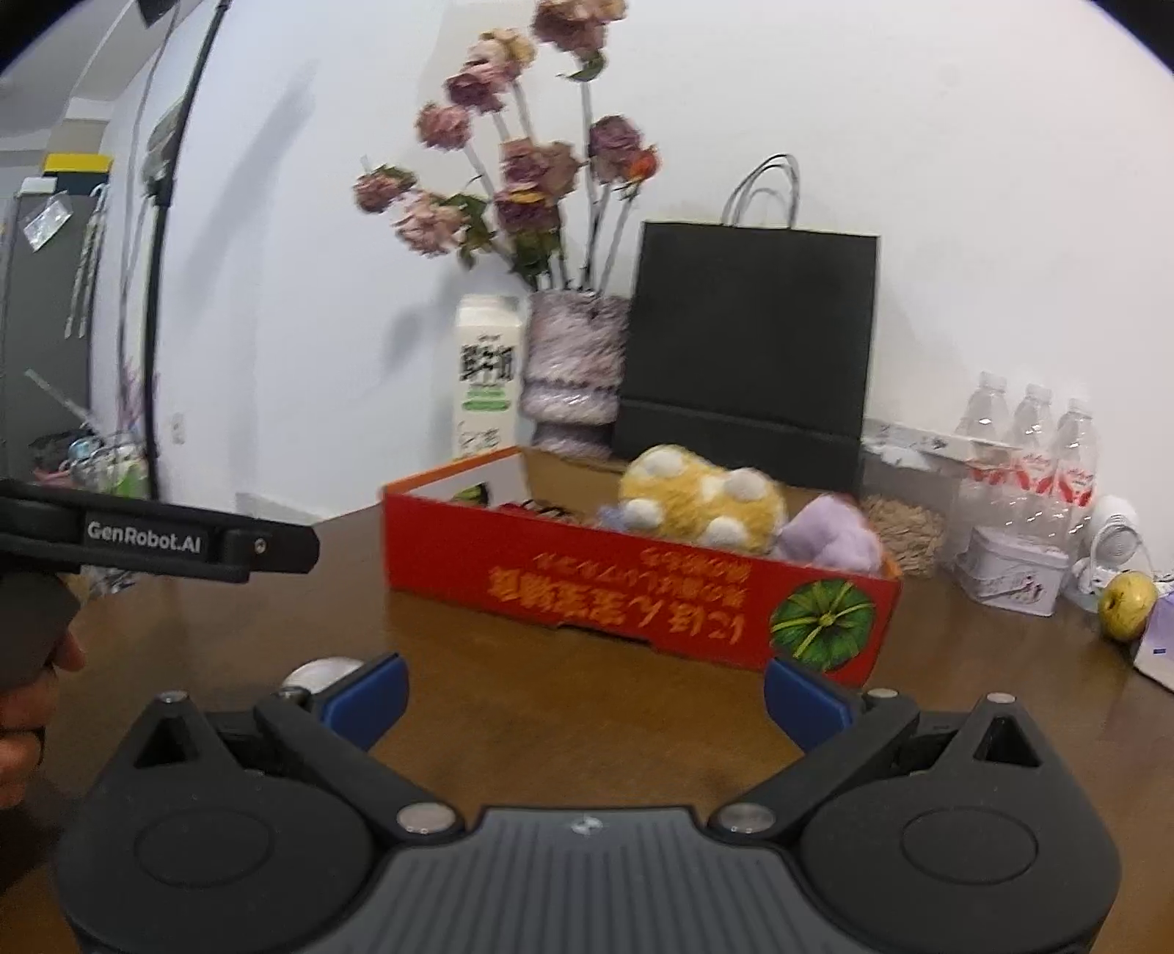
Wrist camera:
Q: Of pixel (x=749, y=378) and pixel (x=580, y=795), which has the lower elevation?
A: pixel (x=580, y=795)
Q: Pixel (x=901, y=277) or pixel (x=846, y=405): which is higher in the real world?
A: pixel (x=901, y=277)
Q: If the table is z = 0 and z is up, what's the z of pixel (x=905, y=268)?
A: roughly 32 centimetres
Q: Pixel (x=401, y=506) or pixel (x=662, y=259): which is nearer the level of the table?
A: pixel (x=401, y=506)
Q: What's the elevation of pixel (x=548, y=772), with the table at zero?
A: roughly 0 centimetres
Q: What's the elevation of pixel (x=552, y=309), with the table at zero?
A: roughly 21 centimetres
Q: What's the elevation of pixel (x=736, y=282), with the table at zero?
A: roughly 26 centimetres
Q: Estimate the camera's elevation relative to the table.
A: roughly 16 centimetres
